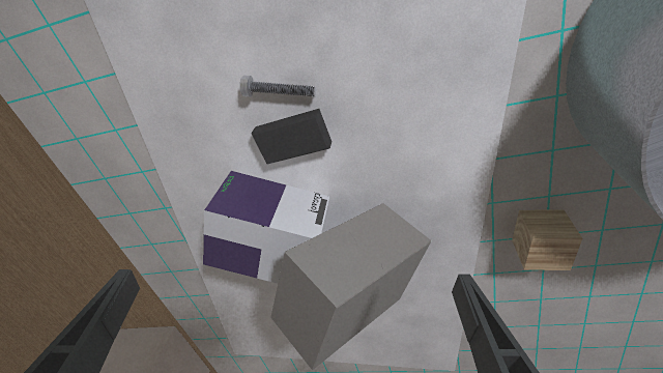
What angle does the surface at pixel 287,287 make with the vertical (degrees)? 51 deg
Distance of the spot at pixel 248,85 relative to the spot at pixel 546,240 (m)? 0.191 m
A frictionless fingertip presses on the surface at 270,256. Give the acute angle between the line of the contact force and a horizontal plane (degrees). 90 deg
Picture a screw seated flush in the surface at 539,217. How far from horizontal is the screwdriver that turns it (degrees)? 0 deg
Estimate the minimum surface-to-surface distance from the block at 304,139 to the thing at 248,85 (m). 0.009 m
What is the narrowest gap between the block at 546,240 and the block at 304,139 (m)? 0.128 m
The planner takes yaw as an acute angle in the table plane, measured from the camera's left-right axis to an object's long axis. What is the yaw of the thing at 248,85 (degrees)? 2 deg
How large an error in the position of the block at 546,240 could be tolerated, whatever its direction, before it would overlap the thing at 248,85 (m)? 0.148 m
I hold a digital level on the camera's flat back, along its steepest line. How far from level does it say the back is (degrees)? 35 deg
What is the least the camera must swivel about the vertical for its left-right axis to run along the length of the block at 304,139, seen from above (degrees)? 19 deg
